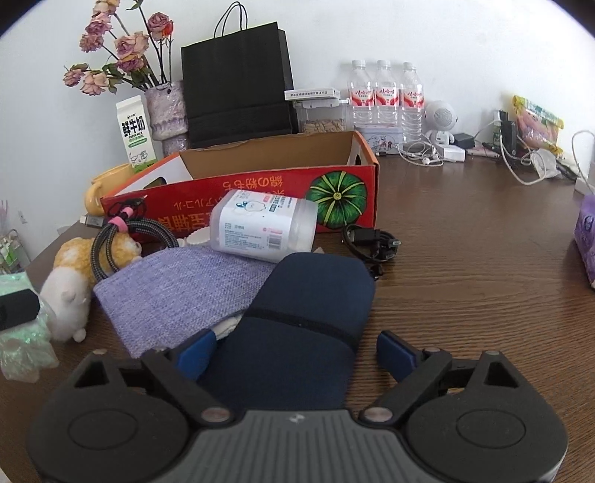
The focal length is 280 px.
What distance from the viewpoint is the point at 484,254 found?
0.731ft

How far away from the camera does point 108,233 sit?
0.700ft

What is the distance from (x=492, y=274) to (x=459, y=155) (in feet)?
1.374

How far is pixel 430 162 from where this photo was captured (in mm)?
478

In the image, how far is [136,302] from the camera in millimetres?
156

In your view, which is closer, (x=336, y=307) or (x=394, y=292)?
(x=336, y=307)

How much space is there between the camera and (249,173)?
24.2 cm

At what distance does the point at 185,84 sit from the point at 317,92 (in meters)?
0.329

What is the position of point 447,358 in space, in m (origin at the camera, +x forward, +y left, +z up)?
(0.080, -0.050, -0.030)

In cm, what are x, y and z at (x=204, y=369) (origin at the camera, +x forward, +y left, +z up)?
(12.0, 4.5, -4.8)

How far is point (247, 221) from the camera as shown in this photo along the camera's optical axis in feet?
0.670

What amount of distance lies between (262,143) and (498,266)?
1.292ft

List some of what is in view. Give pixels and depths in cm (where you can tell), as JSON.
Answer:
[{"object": "black cable", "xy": [372, 242]}, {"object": "navy case", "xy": [298, 331], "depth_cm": 13.9}]

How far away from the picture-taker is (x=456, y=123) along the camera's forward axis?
57.1 centimetres

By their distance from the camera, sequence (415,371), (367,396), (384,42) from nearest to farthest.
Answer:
(415,371) < (367,396) < (384,42)

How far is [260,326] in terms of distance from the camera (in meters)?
0.142

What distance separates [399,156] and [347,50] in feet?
1.020

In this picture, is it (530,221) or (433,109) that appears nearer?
(530,221)
